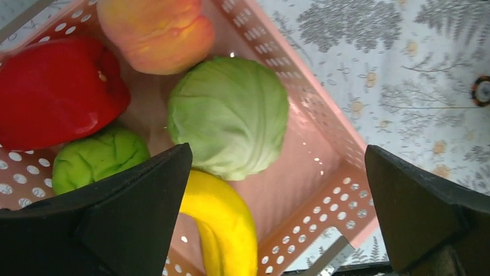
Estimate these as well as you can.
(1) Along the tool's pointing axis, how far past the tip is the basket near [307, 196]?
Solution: approx. 58 millimeters
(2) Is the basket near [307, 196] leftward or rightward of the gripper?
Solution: right
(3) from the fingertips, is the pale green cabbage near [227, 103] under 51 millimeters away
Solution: no
